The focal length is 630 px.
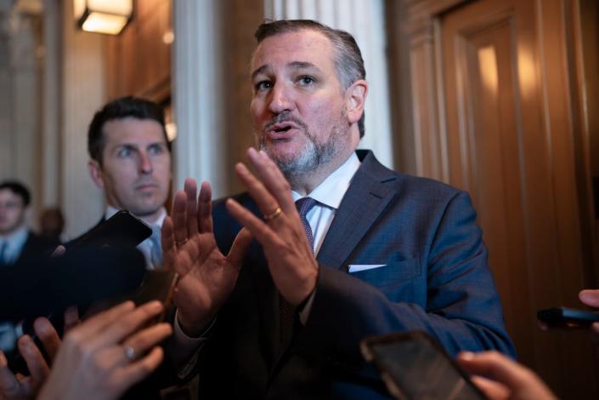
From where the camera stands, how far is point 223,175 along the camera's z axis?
4.05m

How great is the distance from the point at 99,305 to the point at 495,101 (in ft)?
6.83

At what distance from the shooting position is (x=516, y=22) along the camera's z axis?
2.80 metres

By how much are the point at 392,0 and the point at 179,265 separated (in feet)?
7.70

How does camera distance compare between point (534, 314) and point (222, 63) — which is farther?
point (222, 63)

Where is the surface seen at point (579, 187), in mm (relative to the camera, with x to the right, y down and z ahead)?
(1099, -48, 2473)

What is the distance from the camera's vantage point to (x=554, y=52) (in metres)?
2.58

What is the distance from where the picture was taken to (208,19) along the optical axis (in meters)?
4.23

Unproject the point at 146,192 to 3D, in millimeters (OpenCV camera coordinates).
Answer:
(-701, -33, 2883)

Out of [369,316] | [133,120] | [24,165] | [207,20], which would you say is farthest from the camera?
[24,165]

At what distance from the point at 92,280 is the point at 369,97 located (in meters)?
2.14

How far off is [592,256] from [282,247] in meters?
1.64

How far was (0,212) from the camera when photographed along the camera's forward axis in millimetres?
5582

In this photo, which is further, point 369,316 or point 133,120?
point 133,120

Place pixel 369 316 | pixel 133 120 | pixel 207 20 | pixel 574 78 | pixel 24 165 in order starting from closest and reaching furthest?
pixel 369 316
pixel 574 78
pixel 133 120
pixel 207 20
pixel 24 165

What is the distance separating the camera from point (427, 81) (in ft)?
10.5

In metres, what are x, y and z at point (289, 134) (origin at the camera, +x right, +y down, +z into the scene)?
(-0.03, -0.21, 2.04)

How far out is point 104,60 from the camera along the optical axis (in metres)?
7.30

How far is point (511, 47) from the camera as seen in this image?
9.33 feet

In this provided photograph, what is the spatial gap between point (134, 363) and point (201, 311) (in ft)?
1.97

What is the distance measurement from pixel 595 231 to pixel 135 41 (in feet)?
17.2

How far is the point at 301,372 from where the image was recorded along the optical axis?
1577mm

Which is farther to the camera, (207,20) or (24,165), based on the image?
(24,165)
